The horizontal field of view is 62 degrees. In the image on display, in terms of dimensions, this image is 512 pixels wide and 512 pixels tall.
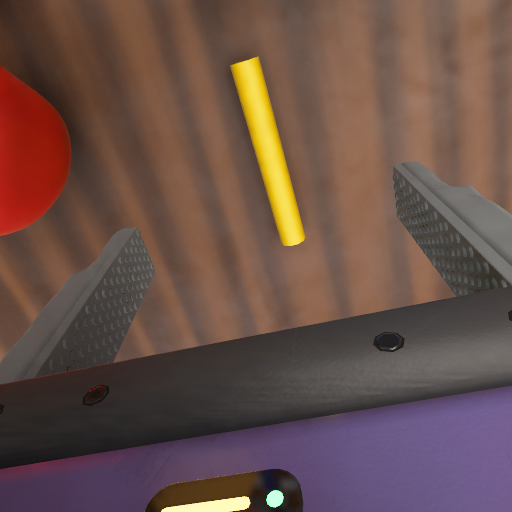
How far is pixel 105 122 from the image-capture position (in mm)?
250

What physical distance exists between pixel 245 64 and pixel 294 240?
0.105m

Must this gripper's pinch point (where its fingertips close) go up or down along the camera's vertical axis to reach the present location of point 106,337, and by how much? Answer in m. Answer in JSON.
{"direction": "down", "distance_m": 0.042}

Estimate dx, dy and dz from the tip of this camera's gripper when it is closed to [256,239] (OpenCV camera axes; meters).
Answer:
(-0.004, 0.004, 0.099)

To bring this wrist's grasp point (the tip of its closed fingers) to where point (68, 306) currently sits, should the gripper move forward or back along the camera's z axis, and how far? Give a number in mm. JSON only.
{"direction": "back", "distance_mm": 54}

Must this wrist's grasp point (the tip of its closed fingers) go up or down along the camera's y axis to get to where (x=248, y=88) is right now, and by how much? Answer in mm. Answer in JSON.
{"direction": "up", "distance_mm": 74}

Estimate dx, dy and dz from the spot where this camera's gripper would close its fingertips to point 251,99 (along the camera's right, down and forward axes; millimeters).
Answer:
(-7, -69, 43)

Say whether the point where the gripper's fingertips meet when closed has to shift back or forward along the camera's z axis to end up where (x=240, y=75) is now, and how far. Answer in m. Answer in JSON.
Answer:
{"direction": "forward", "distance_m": 0.038}

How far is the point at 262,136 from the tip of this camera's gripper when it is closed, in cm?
7.4

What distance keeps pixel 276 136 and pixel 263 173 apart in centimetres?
2.3

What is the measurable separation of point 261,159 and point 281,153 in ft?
0.040

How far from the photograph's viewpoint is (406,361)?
0.063 meters

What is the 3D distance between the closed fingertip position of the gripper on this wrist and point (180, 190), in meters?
0.102

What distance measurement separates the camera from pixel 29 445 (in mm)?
67

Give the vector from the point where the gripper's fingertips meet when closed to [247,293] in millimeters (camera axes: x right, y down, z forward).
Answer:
(-11, 42, 119)

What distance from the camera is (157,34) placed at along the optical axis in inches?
9.00

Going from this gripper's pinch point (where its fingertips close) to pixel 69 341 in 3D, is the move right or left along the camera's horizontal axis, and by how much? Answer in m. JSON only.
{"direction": "left", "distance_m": 0.057}

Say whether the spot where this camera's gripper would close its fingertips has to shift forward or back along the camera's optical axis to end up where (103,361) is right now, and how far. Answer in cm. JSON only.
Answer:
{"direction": "back", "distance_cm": 4.9}

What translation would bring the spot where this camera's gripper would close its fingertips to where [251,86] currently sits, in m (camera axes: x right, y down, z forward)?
(-0.007, -0.075, 0.040)

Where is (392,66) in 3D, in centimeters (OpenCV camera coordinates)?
(7.5, -10.5, 23.4)
